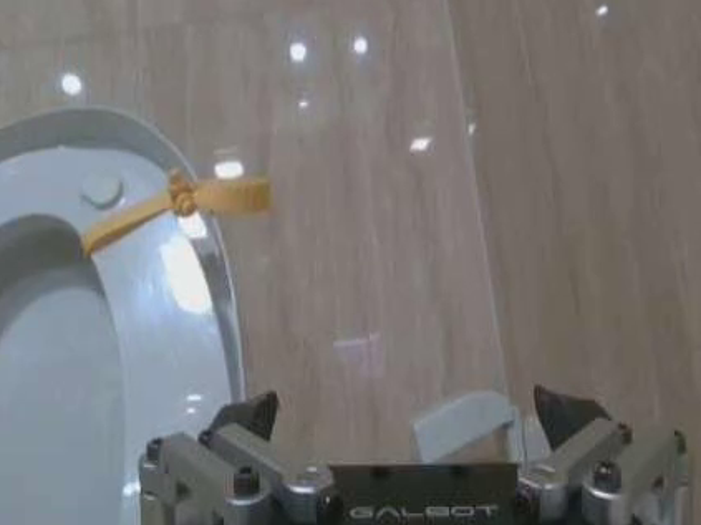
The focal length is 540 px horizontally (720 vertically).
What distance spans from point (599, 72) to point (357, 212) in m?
0.402

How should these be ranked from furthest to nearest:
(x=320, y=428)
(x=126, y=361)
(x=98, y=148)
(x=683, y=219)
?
(x=320, y=428) → (x=98, y=148) → (x=126, y=361) → (x=683, y=219)

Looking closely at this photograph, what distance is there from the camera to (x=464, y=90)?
2.539ft

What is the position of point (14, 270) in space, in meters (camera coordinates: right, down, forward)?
(-0.267, 0.005, 0.448)

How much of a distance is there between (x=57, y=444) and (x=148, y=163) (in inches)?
7.02

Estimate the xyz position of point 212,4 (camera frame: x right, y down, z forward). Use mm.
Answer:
(-205, -291, 817)

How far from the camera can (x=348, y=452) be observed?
701 mm

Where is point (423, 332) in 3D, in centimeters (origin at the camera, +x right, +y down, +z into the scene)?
(9.9, 7.0, 72.6)

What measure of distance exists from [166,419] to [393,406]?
1.255 feet

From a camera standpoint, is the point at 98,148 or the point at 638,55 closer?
the point at 638,55

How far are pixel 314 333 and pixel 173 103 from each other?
32.1 centimetres

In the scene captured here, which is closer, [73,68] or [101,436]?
[101,436]

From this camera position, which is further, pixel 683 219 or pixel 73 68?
pixel 73 68

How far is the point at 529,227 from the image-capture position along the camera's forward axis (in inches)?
22.41

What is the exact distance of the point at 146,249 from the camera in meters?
0.425

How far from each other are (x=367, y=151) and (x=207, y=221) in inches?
14.71

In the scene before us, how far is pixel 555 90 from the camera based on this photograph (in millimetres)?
480

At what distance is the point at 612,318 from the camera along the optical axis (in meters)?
0.411

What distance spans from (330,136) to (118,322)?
42.8cm

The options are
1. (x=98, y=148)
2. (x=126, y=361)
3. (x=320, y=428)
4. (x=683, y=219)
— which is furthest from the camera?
(x=320, y=428)

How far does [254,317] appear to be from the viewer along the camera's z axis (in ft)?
2.404

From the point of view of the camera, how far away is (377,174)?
30.13 inches

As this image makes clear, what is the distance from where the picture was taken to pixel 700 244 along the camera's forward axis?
303 mm
